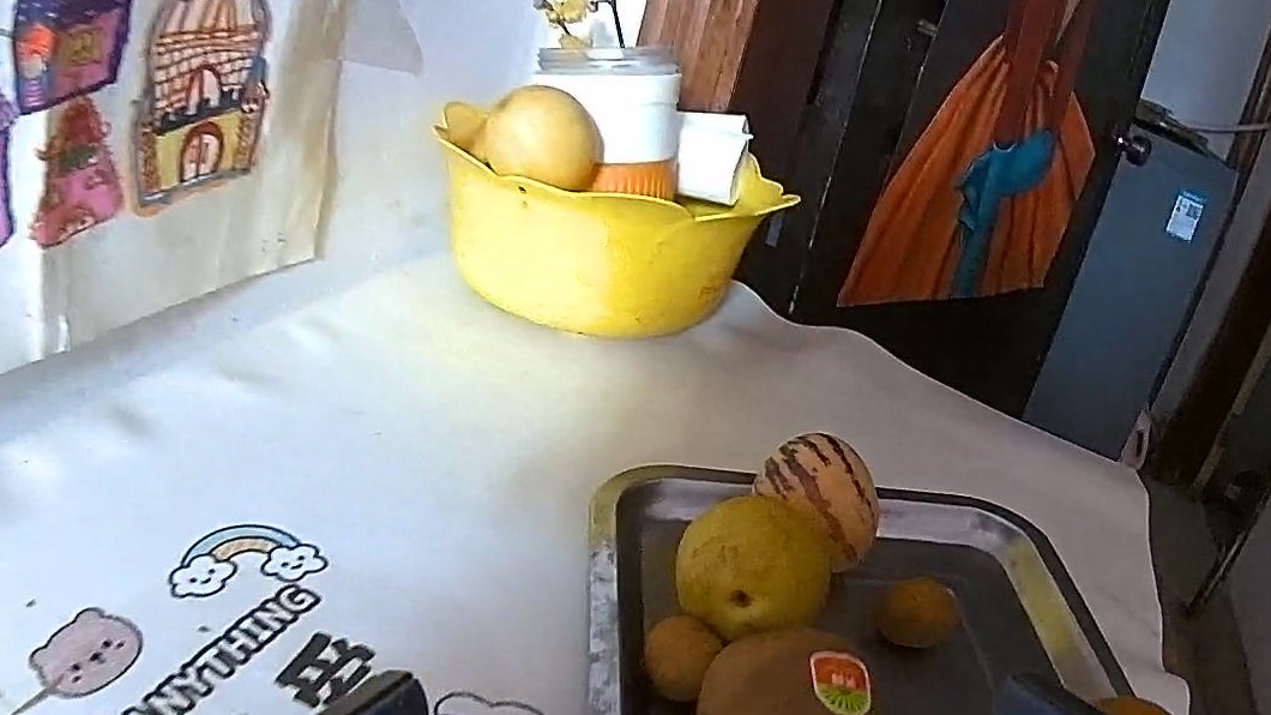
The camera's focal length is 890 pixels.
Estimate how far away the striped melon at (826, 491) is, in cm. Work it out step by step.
True size ≈ 5.2 cm
Endpoints: (781, 446), (873, 539)
Size in the image = √((873 - 781)² + (539 - 446)²) = 131 px
Depth = focal length × true size / size in the image = 890 × 5.2 / 131 = 35.3 cm
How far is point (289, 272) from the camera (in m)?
0.445
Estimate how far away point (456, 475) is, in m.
0.367
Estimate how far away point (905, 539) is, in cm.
39.9
